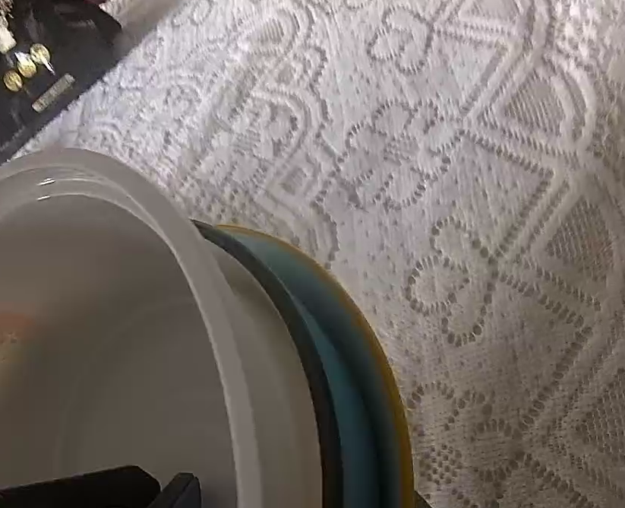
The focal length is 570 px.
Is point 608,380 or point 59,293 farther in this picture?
point 608,380

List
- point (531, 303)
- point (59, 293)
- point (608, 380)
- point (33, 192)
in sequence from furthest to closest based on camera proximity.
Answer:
point (531, 303)
point (608, 380)
point (59, 293)
point (33, 192)

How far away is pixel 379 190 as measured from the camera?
260mm

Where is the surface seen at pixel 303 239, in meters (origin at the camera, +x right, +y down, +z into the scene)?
(-0.004, -0.007, 0.270)

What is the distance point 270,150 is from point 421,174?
9.1cm

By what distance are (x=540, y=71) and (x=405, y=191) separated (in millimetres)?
89

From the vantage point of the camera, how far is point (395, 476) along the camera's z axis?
3.57 inches

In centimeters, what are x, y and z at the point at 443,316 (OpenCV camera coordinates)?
(5.2, 2.4, 22.2)

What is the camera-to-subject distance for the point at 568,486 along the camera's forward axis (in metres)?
0.172

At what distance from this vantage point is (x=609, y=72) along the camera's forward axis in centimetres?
22.1

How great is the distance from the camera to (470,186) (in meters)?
0.238

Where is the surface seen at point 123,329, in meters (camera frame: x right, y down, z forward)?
(-0.052, 0.020, 0.149)

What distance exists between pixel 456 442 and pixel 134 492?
0.125 meters

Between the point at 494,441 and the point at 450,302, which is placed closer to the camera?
the point at 494,441

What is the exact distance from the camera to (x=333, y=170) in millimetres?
278

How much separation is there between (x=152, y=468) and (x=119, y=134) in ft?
0.999

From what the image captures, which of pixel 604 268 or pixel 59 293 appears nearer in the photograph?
pixel 59 293

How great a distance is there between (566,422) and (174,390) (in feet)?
0.447

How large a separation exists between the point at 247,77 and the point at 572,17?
0.193 meters

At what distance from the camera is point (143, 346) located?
0.148 metres

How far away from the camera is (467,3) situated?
27.7 cm

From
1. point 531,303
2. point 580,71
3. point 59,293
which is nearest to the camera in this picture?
point 59,293

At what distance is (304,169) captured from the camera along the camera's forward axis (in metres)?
0.287
